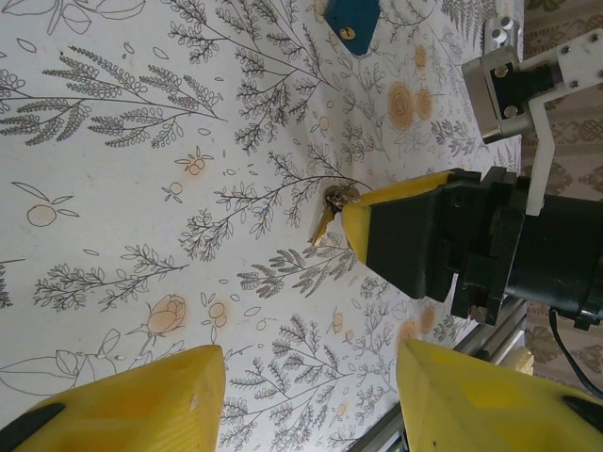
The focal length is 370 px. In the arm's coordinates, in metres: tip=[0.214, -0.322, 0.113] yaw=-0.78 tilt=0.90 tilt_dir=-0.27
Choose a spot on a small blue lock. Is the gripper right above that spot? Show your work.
Small blue lock: pixel (351, 17)
Going straight down, the gripper lands at: (147, 299)
Offset right in the picture ~ 0.125 m
Offset up in the picture ~ 0.157 m
Picture right, in the arm's axes = (cos(yaw), sin(yaw)) = (cos(-0.78), sin(-0.78)) = (0.711, -0.703)
Picture up, in the arm's axes = (-sin(yaw), cos(yaw)) = (0.703, 0.711)
Move = offset right * picture right + offset up * picture up = 0.125 * (0.711, -0.703) + 0.157 * (0.703, 0.711) = (0.199, 0.024) m
Target = tip + move = (0.214, -0.322) + (0.199, 0.024) = (0.413, -0.298) m
Distance to move = sqrt(0.199**2 + 0.024**2) = 0.200 m
Lined up (within 0.02 m)? 0.200 >= 0.02, so no
